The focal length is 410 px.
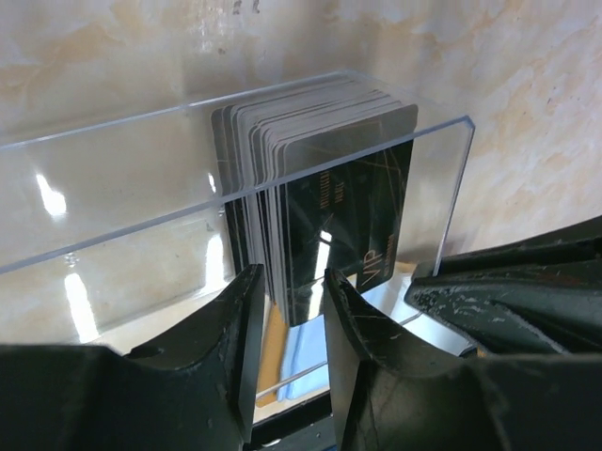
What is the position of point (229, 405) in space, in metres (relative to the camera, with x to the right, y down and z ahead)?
(-0.015, 0.037, 0.083)

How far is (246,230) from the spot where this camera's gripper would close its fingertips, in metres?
0.028

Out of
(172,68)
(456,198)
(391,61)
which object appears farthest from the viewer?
(456,198)

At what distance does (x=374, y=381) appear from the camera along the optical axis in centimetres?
6.1

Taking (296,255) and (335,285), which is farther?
(296,255)

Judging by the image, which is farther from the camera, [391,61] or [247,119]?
[391,61]

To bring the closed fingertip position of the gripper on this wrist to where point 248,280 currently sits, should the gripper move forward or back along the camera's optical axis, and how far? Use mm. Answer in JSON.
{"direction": "back", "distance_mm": 23}

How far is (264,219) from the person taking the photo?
0.471 ft

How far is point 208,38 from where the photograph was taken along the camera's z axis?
0.134 m

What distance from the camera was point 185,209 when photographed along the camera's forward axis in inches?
6.27

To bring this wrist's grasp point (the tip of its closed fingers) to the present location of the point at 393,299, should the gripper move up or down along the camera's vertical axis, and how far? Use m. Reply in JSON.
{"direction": "down", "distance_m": 0.032}

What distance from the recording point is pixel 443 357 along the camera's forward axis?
2.88 inches

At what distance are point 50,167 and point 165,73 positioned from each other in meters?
0.049

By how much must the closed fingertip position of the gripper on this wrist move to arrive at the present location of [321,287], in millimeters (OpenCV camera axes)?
(12, 5, 13)

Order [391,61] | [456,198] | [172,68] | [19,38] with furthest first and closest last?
[456,198], [391,61], [172,68], [19,38]

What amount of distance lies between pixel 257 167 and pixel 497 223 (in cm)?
24.1

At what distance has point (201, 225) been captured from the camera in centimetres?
17.4

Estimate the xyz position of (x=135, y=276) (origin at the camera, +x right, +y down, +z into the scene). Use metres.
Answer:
(-0.070, 0.022, 0.170)

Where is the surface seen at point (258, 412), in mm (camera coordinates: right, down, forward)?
(-30, 131, 282)

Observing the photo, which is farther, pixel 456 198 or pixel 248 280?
pixel 456 198

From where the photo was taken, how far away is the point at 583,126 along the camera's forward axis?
0.983 feet

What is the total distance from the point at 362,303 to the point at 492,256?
0.080 metres

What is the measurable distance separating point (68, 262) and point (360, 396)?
12.7cm

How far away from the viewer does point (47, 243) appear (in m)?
0.143

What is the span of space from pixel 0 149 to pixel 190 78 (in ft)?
0.206

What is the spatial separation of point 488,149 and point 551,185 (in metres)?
0.110

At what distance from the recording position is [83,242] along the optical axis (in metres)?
0.147
